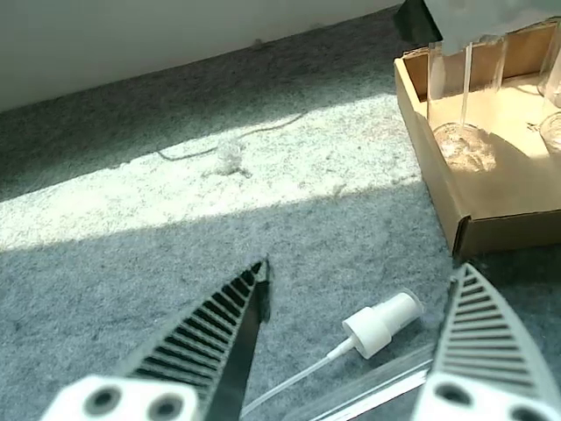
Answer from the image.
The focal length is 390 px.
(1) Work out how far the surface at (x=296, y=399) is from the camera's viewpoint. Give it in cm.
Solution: The z-distance from the camera to the surface at (x=296, y=399) is 21.5 cm.
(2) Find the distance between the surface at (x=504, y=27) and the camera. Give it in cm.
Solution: The estimated depth of the surface at (x=504, y=27) from the camera is 15.7 cm.
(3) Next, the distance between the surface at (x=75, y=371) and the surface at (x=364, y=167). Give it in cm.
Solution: Taking depth into account, the surface at (x=75, y=371) and the surface at (x=364, y=167) are 24.1 cm apart.
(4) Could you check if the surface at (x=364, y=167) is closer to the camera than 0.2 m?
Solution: no
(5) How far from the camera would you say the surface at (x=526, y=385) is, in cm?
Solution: The surface at (x=526, y=385) appears at a camera distance of 7.5 cm.
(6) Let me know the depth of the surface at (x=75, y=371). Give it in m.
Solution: The estimated depth of the surface at (x=75, y=371) from the camera is 0.255 m.
